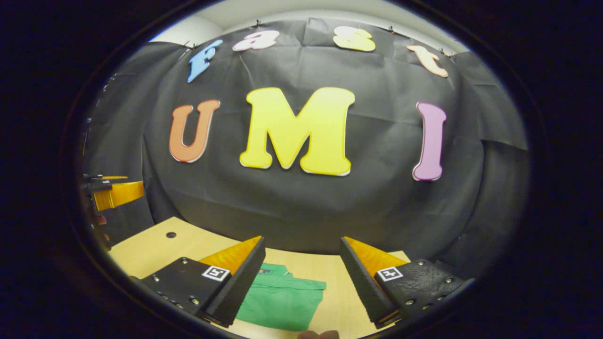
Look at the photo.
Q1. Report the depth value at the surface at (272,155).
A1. The surface at (272,155) sits about 18.0in away.

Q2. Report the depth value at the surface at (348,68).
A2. The surface at (348,68) sits about 15.7in away.

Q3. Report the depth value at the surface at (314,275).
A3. The surface at (314,275) sits about 15.1in away.

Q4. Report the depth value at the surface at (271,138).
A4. The surface at (271,138) sits about 17.7in away.

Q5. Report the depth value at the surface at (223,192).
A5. The surface at (223,192) sits about 19.1in away.

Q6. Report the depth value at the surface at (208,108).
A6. The surface at (208,108) sits about 18.1in away.

